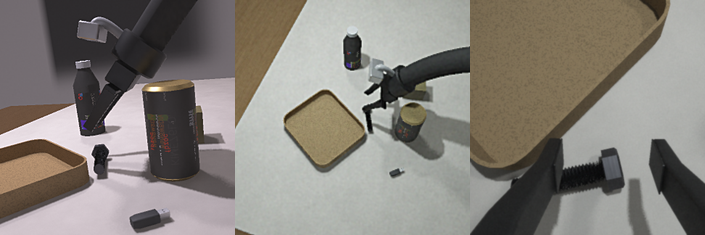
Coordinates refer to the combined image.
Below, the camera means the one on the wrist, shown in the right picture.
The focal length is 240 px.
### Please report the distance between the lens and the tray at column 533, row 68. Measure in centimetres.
roughly 20.7 cm

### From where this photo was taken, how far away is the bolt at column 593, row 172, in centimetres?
roughly 16.4 cm

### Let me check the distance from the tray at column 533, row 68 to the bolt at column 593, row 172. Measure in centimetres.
roughly 10.5 cm

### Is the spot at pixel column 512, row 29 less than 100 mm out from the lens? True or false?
false

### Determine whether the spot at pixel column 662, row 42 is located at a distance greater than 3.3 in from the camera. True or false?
true

